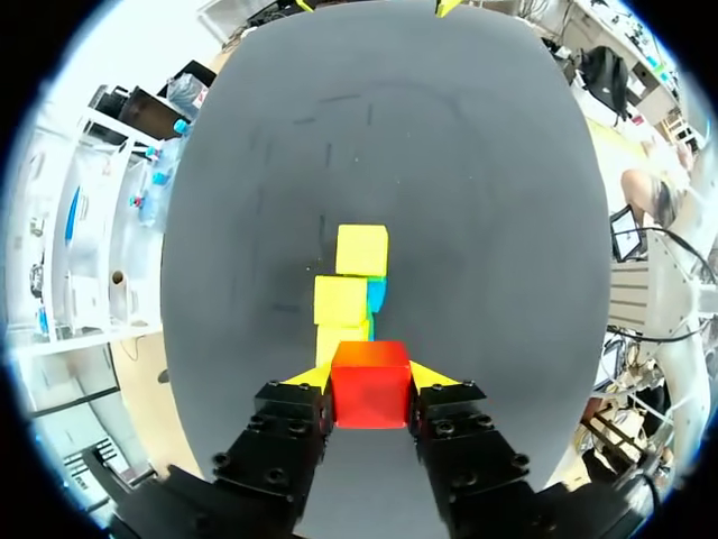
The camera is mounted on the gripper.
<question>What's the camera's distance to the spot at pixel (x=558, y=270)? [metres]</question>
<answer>Looks like 0.207 m.</answer>
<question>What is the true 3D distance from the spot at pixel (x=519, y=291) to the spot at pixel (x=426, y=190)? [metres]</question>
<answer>About 0.146 m.</answer>
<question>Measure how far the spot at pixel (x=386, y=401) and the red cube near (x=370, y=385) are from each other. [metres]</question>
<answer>Straight line: 0.010 m.</answer>
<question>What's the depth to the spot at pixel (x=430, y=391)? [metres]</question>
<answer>Its depth is about 0.078 m.</answer>
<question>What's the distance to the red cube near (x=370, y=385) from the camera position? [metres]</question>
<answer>0.088 m or so.</answer>
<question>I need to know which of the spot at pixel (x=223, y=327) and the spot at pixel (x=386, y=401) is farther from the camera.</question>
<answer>The spot at pixel (x=223, y=327), it's more distant.</answer>
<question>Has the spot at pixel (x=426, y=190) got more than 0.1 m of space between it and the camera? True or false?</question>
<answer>true</answer>
